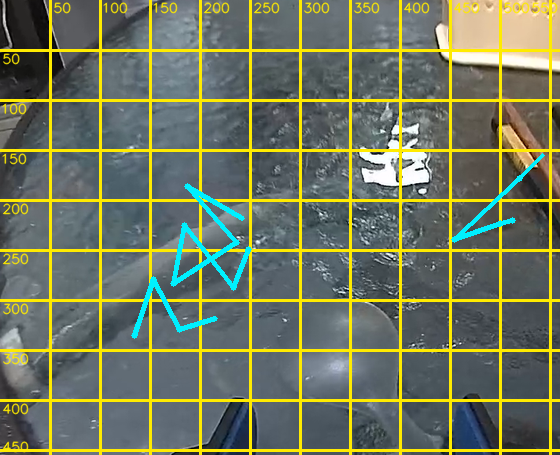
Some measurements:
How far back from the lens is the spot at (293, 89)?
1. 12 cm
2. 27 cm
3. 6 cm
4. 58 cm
2
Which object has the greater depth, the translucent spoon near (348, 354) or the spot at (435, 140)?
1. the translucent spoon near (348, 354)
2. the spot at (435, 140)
2
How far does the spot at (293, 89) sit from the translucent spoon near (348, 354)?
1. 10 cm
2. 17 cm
2
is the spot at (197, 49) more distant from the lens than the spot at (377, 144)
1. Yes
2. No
1
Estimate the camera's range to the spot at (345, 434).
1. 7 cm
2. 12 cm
2
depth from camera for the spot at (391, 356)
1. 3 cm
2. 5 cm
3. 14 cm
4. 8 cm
3
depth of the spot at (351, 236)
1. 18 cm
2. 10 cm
1
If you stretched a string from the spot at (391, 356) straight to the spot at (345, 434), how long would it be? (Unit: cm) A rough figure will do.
3 cm
